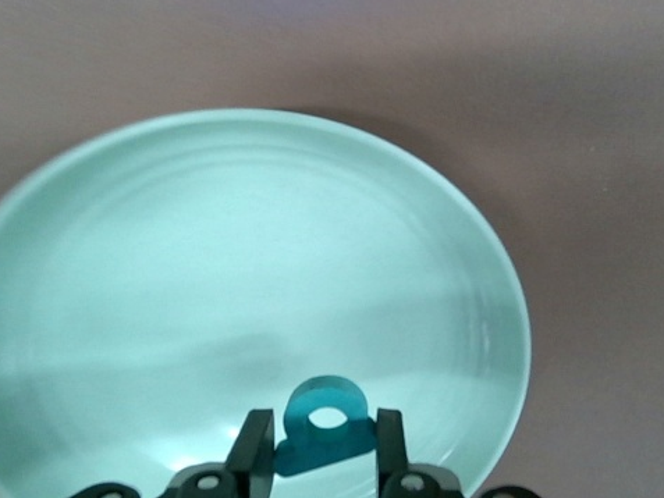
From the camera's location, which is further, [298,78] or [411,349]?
[411,349]

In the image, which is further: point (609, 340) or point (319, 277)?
point (609, 340)

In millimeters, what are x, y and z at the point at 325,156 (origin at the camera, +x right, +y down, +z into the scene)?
(-2, -29, 172)

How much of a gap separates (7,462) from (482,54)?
0.718 ft

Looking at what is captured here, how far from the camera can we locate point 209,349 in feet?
0.673

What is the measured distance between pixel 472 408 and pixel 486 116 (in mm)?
112

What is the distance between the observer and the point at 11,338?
189 mm

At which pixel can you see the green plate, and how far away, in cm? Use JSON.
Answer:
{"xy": [121, 259], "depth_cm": 18.8}

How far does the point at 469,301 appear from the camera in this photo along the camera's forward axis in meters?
0.195

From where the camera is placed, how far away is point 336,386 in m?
0.152

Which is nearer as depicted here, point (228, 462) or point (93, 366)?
point (228, 462)

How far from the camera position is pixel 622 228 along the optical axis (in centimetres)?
20.1

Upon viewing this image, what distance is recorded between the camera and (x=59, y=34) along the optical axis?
0.544 ft

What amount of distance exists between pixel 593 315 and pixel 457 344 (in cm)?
6.1

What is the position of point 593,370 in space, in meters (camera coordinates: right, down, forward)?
(0.113, 0.052, 0.225)

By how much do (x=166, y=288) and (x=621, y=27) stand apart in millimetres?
180

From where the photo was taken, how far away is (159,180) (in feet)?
0.578

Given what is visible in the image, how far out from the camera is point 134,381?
8.18 inches
